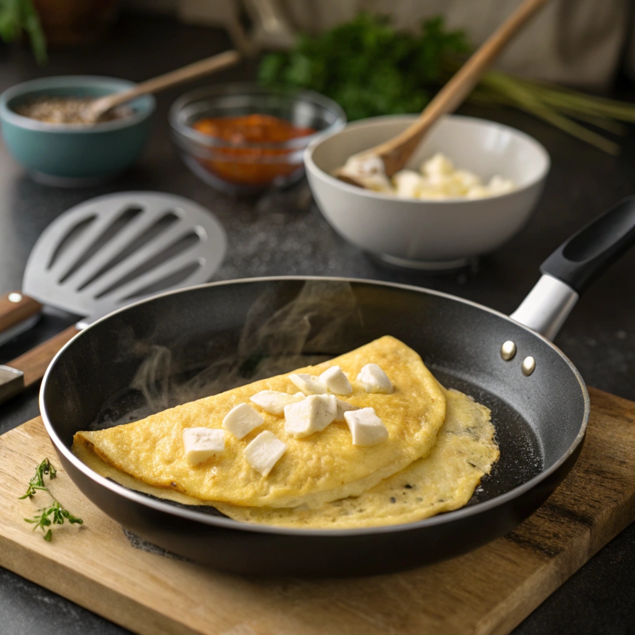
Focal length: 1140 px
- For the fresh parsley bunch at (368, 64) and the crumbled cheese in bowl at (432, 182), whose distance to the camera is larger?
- the fresh parsley bunch
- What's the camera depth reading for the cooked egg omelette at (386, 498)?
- 53.8 centimetres
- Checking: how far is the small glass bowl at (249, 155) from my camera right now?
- 81.5 centimetres
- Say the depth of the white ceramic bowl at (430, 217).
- 70.2 centimetres
